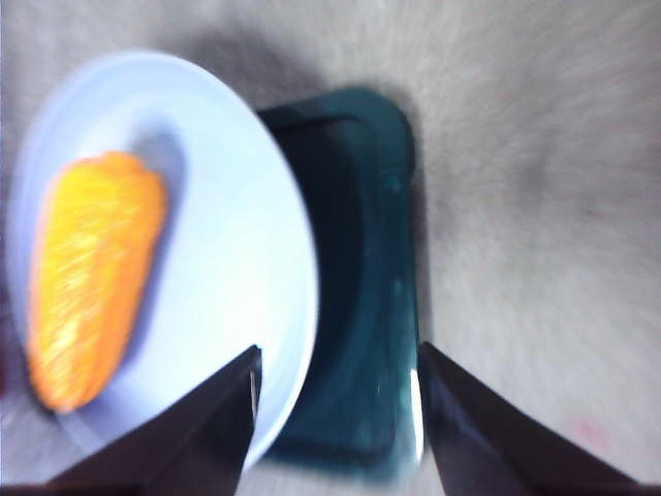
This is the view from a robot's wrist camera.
What's the approach distance from the fingertips to the plate located at (232, 284), in cm? A rough figure will do. approximately 10 cm
How far sideways must you move the gripper to be aligned with the plate located at (232, 284), in cm? A rough figure will do. left 5 cm
